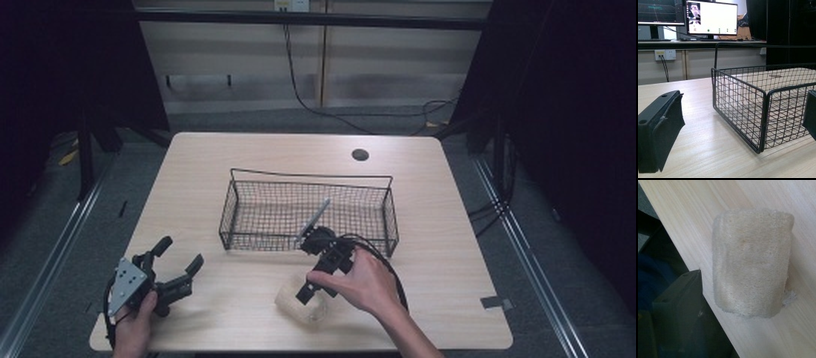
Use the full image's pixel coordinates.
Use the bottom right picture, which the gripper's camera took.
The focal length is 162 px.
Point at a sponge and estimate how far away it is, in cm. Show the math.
Position in the image: (751, 263)
Opposite edges: (744, 316), (755, 209)
Size in the image = sqrt((755 - 744)**2 + (316 - 209)**2) = 108 px
Physical size ~ 7.6 cm
Depth = focal length * physical size / size in the image = 162 * 7.6 / 108 = 11.4 cm
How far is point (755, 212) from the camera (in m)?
0.104
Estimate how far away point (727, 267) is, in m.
0.116
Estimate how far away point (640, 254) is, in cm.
31.8
